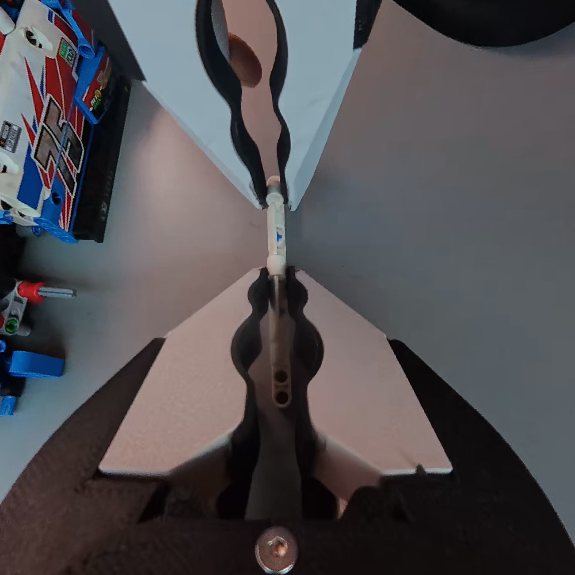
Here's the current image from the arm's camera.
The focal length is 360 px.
In the real scene, the surface at (447, 33) and the surface at (241, 226) are separated by 0.153 m, point to point.
The surface at (447, 33) has a depth from the camera of 0.199 m.
The surface at (362, 332) has a depth from the camera of 0.099 m.
The surface at (148, 195) is at a depth of 0.180 m.
Looking at the surface at (203, 3) and the surface at (112, 259), what sits nearer the lens is the surface at (203, 3).
The surface at (241, 226) lies at roughly 0.170 m from the camera.
The 3D distance between the surface at (362, 332) and the surface at (112, 259) comes to 0.128 m.
